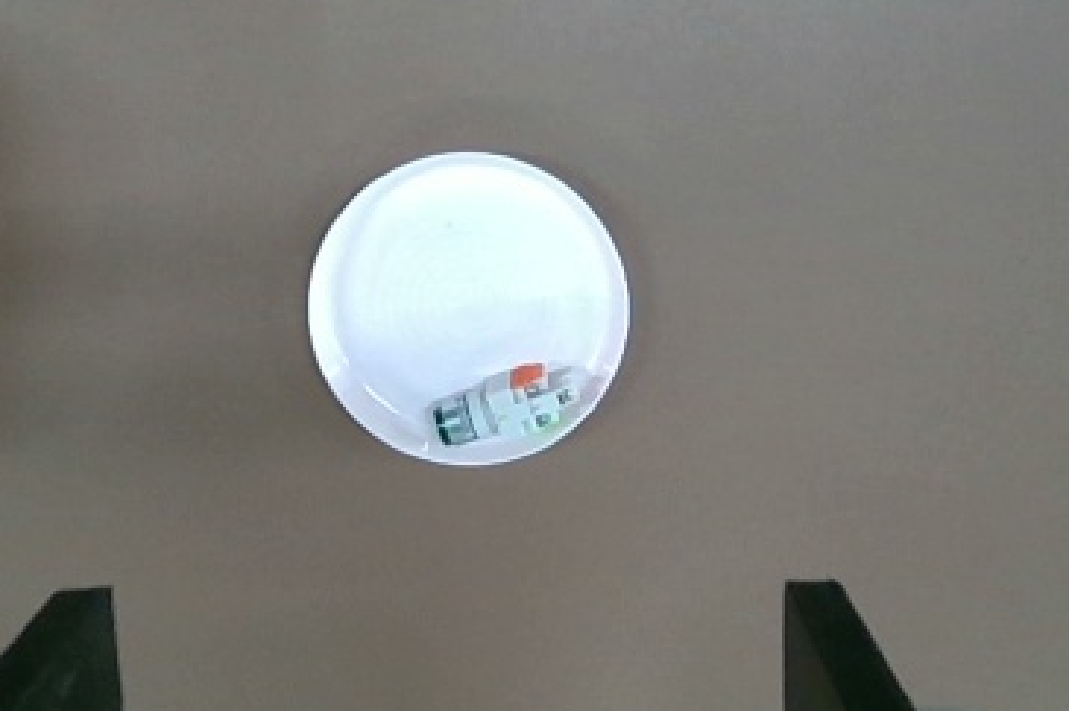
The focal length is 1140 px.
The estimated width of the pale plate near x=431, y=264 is 0.18 m.
